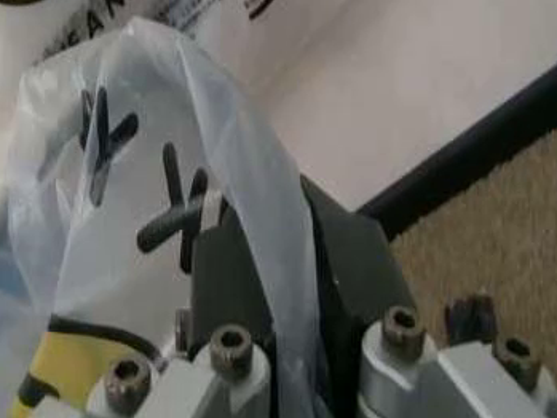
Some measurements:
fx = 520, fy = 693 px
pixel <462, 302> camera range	0.491 m
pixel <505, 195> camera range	0.510 m
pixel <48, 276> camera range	0.159 m
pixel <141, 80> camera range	0.138 m
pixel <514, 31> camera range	0.444 m
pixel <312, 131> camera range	0.474 m
